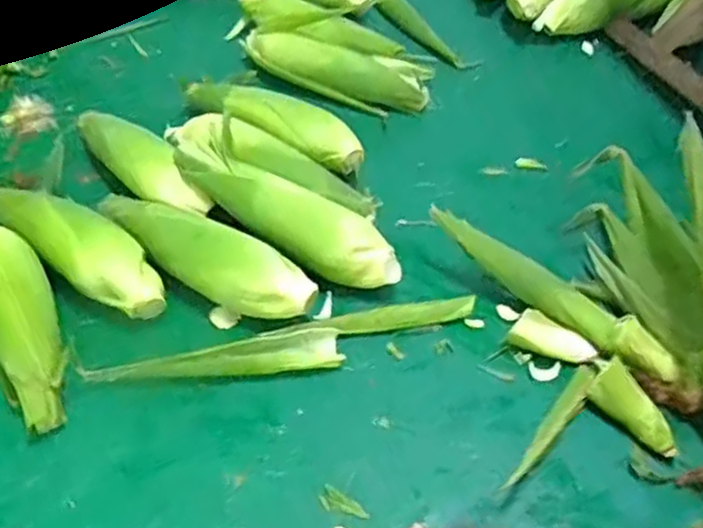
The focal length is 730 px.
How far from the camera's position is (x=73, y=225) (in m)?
0.672

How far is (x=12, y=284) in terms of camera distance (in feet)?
2.086

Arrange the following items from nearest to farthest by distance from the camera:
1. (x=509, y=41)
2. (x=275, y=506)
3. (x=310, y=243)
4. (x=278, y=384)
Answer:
(x=275, y=506), (x=278, y=384), (x=310, y=243), (x=509, y=41)

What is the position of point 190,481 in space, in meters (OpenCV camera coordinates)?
(-0.125, 0.169, 0.569)

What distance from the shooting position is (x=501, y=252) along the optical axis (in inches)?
26.44

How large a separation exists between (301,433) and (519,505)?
0.177 meters

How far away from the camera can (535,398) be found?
0.600 metres

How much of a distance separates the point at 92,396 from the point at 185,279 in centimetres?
12.9

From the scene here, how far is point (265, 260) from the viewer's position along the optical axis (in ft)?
2.106

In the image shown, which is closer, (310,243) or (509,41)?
(310,243)

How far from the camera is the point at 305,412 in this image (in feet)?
1.971

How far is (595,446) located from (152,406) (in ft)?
1.189

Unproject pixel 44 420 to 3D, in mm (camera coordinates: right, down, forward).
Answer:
(-245, 125, 585)

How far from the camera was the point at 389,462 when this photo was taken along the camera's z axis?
57.3cm

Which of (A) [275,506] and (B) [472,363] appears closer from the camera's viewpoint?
(A) [275,506]

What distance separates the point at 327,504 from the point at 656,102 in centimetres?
65.0

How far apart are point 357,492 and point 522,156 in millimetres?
441

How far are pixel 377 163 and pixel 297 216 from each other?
0.178 m

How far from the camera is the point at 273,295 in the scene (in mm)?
640

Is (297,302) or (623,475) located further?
(297,302)

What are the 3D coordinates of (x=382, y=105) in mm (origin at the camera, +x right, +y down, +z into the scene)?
(38, -192, 889)

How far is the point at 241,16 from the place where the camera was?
101.2 cm

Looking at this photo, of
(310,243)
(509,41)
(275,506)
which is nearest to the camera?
(275,506)
